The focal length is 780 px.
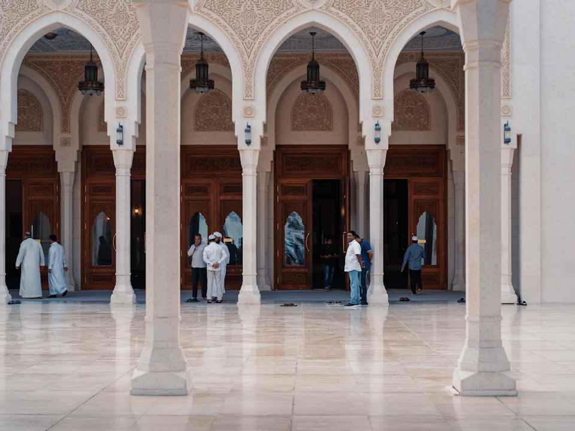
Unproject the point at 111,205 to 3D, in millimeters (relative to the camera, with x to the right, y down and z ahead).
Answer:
(-3446, -193, 15339)

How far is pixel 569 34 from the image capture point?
1224 cm

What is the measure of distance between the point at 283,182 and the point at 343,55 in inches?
105

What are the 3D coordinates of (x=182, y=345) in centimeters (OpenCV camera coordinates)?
(-102, 127, 764)

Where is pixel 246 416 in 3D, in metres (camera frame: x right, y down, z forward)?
(-0.24, 1.15, 4.50)

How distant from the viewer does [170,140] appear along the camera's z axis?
523 cm

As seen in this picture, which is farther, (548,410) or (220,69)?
(220,69)

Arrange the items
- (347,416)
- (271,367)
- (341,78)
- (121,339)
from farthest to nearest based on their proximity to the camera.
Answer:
(341,78), (121,339), (271,367), (347,416)

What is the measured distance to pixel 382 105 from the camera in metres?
11.9

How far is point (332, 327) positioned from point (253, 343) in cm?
170

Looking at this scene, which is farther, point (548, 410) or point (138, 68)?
point (138, 68)

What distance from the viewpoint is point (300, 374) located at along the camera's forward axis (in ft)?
19.7

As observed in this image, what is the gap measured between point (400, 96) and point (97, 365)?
10157 millimetres

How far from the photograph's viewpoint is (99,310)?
1141 centimetres

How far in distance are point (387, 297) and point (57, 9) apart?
22.2 ft

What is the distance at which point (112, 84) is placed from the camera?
39.3ft

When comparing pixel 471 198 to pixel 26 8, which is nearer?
pixel 471 198

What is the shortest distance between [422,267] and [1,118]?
811 cm

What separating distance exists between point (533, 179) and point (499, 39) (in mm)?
7334

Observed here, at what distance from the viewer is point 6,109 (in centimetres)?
1202

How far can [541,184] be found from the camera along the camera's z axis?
39.8 feet

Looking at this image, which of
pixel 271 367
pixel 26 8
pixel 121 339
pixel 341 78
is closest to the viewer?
pixel 271 367

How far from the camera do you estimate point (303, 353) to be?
7.16 m
